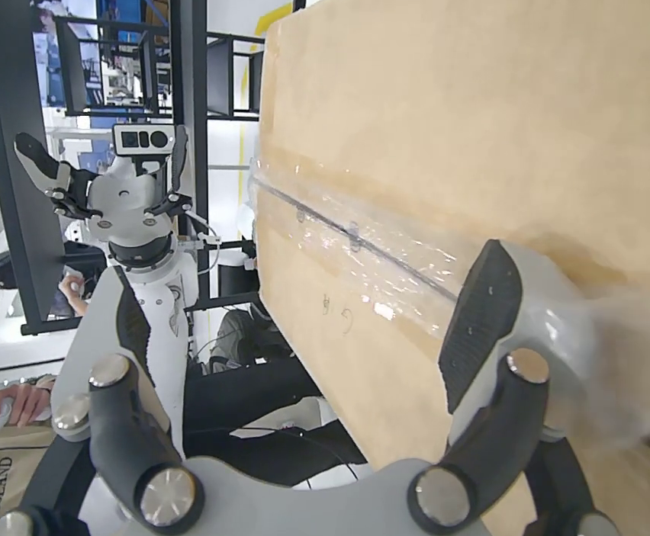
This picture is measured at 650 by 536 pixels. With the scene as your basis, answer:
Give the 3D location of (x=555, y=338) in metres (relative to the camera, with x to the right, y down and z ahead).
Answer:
(0.048, 0.015, 0.077)

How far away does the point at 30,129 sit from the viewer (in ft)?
2.317

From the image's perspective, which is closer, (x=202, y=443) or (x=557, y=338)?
(x=557, y=338)

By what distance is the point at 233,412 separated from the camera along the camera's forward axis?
90.2 cm

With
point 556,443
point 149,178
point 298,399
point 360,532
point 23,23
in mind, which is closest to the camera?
point 360,532

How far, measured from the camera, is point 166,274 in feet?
1.385

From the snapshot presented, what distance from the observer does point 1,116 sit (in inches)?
22.04

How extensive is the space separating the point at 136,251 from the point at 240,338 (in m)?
1.099

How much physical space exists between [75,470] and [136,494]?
0.021 m

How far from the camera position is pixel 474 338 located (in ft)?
0.292

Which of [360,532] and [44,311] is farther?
[44,311]

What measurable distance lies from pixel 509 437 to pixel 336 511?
32 millimetres

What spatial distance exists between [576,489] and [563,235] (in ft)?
0.230

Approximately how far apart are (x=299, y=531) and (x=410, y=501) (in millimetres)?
17

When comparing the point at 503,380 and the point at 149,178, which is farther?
the point at 149,178

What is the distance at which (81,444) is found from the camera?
0.075 metres

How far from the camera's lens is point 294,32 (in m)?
0.225

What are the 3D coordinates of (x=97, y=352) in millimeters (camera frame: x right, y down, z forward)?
(-52, 19, 86)

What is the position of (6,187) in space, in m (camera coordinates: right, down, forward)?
(-0.537, -0.132, 0.593)

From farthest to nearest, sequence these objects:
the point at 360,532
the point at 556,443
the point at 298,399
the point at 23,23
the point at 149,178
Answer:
the point at 298,399 > the point at 23,23 > the point at 149,178 > the point at 556,443 > the point at 360,532

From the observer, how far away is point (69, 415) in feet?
0.247

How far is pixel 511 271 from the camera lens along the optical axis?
8.8cm

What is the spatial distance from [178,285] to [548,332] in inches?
16.75
